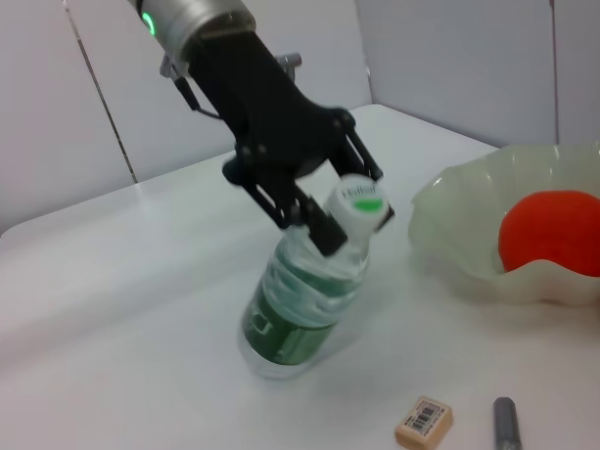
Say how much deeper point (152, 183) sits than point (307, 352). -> 45 centimetres
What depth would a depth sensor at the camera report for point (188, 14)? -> 35 centimetres
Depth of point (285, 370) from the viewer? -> 44 centimetres
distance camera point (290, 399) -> 41 centimetres
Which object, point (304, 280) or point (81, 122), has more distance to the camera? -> Point (81, 122)
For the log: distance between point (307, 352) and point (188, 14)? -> 23 centimetres
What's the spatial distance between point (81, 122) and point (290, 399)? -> 57 centimetres
